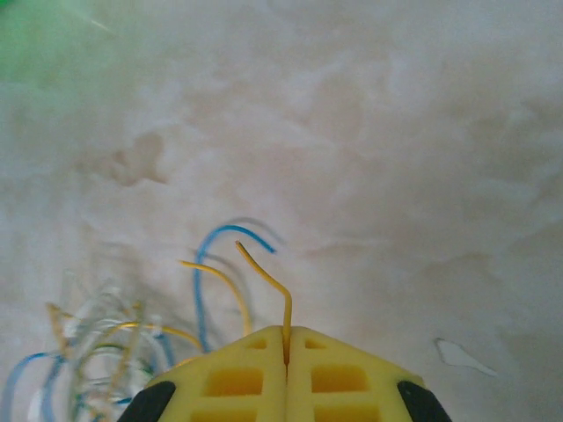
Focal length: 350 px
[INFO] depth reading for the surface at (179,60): 16 centimetres
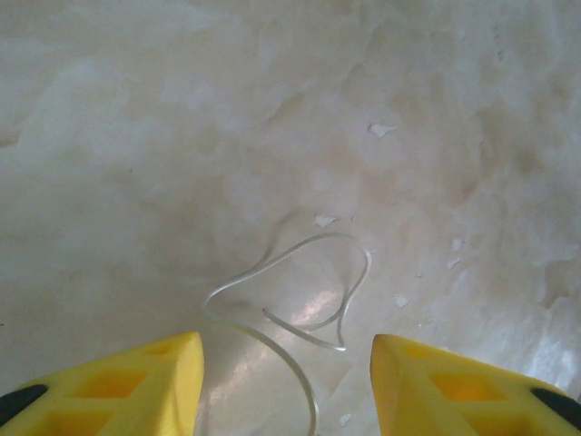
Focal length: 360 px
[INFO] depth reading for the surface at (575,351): 23 centimetres
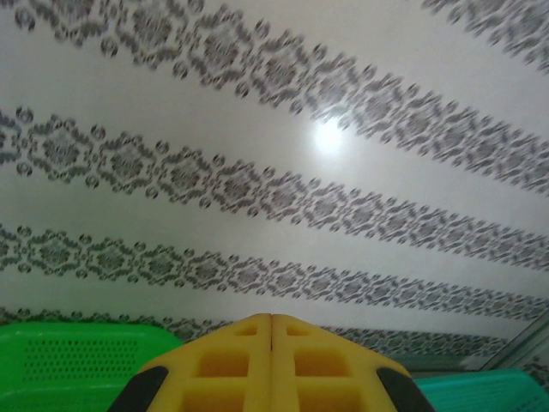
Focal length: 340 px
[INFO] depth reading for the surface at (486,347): 77 centimetres
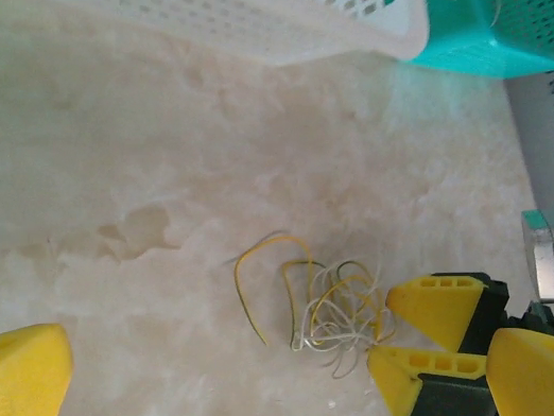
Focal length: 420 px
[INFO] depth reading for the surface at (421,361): 22 centimetres
